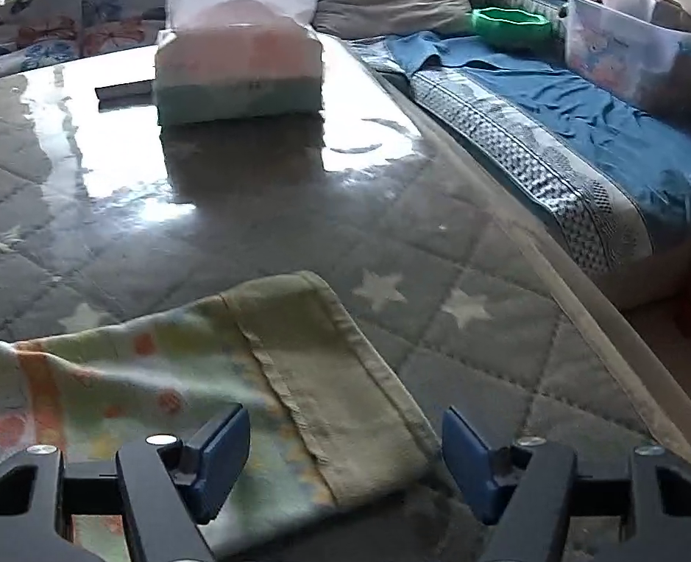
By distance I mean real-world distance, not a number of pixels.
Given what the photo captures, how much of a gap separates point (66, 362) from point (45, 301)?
0.062 m

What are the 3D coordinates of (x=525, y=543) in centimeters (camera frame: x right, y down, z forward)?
(2.3, 3.3, 6.2)

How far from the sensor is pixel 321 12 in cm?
178.8

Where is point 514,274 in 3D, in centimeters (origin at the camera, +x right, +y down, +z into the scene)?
(8.0, -0.3, 25.3)

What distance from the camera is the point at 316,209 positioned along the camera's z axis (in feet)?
0.949

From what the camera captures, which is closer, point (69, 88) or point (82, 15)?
point (69, 88)

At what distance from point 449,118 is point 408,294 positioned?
3.808 ft

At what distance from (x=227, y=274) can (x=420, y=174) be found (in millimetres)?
140

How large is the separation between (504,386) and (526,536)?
141 mm

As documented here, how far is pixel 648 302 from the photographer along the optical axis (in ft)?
3.738

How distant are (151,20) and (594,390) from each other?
1850 mm

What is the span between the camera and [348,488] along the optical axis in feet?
0.535

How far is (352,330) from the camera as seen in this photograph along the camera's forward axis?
0.687ft

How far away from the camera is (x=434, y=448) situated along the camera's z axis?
0.173 meters

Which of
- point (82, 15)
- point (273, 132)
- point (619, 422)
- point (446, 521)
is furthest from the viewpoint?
point (82, 15)

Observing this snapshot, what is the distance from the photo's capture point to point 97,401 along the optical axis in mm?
170

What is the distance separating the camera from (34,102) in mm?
434

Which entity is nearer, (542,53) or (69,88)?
(69,88)

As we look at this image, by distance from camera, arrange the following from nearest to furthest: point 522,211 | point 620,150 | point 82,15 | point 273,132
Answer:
point 522,211
point 273,132
point 620,150
point 82,15

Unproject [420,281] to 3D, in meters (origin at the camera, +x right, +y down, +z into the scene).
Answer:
(0.034, 0.000, 0.247)

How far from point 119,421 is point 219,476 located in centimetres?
8.5

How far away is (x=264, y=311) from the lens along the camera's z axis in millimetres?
213

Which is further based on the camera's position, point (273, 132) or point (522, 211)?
point (273, 132)
